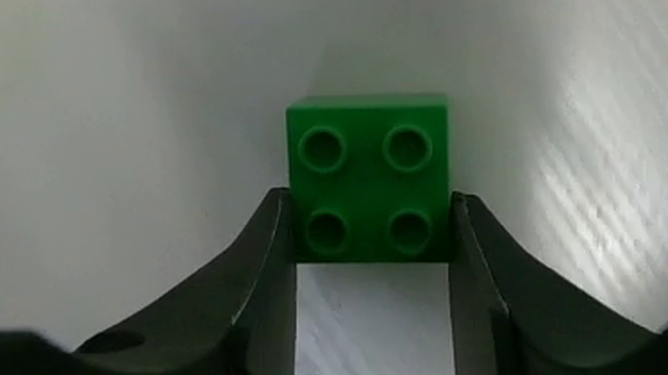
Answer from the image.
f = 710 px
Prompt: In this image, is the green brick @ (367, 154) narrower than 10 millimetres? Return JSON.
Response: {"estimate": false}

